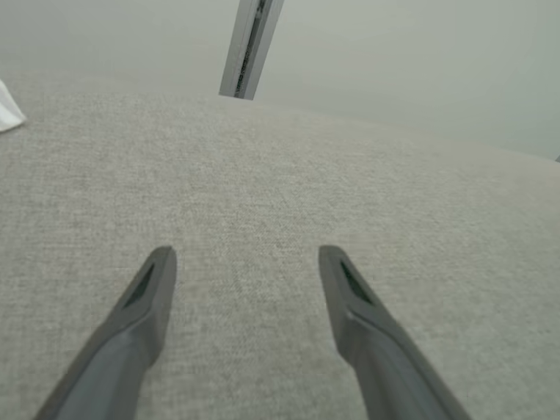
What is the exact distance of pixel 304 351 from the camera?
108mm

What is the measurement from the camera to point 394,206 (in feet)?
0.652

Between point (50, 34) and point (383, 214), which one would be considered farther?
point (50, 34)

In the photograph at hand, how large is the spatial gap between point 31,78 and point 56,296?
0.165 m

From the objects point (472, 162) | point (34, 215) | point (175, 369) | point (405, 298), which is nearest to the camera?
point (175, 369)

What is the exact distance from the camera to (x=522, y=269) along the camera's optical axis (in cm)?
18.8

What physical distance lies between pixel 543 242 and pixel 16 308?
266mm

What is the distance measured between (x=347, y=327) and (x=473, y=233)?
0.502 feet

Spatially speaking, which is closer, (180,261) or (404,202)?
(180,261)

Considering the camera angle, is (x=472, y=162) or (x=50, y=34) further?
(x=50, y=34)

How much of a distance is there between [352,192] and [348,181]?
0.037 feet

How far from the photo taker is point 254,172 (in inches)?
7.26

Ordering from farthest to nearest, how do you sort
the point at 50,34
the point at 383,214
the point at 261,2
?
the point at 261,2, the point at 50,34, the point at 383,214

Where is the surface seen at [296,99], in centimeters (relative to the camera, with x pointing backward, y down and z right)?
(-69.7, -20.9, 3.1)

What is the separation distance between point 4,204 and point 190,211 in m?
0.065

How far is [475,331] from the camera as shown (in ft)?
0.457

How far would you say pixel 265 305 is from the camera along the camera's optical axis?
11.7 cm

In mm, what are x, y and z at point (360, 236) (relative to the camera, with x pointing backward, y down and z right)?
(-166, 12, 36)

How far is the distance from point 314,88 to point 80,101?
0.557 m

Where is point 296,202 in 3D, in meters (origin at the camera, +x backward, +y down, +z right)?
(-0.172, -0.004, 0.007)

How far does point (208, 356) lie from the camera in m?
0.097

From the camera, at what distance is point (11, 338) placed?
0.275ft

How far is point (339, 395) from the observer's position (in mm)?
101
